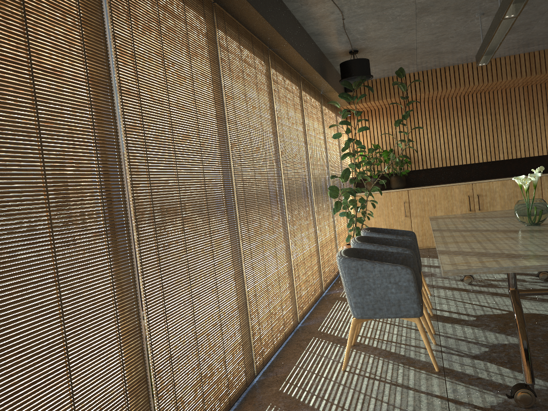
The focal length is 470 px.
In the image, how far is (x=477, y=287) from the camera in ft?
20.0

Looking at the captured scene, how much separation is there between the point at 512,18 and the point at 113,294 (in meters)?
4.33

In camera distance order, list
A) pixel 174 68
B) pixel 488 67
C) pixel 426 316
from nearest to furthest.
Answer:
pixel 174 68
pixel 426 316
pixel 488 67

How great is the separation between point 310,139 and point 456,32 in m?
2.61

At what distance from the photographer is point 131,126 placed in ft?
8.23

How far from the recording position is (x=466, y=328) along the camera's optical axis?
15.0ft

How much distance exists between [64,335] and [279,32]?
3.71 metres

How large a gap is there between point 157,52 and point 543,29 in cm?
668

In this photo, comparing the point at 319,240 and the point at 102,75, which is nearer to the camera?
the point at 102,75

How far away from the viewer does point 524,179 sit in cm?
453

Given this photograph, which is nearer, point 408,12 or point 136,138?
point 136,138

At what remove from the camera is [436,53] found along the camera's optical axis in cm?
791

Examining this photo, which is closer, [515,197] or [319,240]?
[319,240]

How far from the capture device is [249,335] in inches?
150

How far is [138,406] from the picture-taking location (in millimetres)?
2335

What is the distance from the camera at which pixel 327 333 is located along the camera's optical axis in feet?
16.1

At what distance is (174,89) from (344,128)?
765 cm

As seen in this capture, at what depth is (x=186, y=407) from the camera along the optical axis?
109 inches

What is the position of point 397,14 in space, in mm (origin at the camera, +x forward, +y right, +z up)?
(5798, 1514, 2331)

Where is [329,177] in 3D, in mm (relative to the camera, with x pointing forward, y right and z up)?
(7970, 939, 472)

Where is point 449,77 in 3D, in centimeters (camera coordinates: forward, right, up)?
(894, 330, 242)

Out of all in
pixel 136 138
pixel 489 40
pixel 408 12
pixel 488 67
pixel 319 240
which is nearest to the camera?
pixel 136 138

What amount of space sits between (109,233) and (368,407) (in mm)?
2099
